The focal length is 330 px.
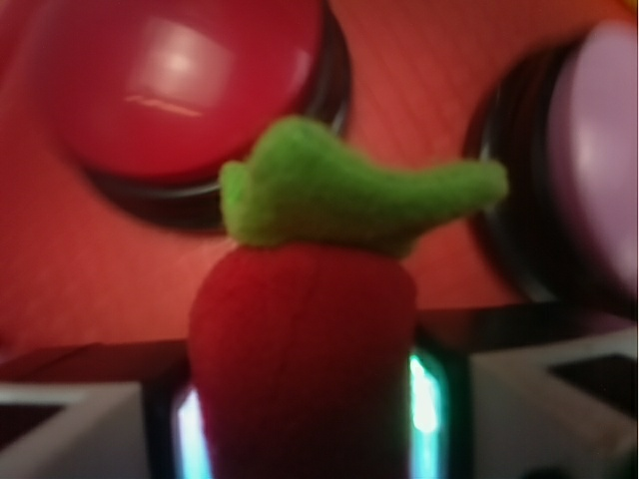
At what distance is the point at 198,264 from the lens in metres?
0.106

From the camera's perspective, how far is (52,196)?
0.362 feet

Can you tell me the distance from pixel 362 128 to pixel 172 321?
8.8 centimetres

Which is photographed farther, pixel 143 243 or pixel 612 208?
pixel 143 243

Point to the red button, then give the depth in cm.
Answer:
(175, 84), 6.8 cm

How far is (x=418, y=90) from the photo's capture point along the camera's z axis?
108 mm

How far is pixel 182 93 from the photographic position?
0.068 metres

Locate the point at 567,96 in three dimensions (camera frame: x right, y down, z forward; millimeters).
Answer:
(56, -32, 65)

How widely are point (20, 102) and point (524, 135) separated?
168 millimetres

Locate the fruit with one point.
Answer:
(305, 358)

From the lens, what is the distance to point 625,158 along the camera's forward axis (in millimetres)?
63

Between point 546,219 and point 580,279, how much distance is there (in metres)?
0.019

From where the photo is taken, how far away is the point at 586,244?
6.9cm

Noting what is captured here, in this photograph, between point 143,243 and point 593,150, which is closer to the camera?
point 593,150

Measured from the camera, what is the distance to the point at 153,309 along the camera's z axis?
105 millimetres

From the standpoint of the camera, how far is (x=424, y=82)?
10.8 cm

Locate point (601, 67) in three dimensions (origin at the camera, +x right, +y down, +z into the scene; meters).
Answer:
(0.066, -0.039, 0.063)

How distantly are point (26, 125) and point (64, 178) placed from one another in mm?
29

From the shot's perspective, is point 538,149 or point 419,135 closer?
point 538,149
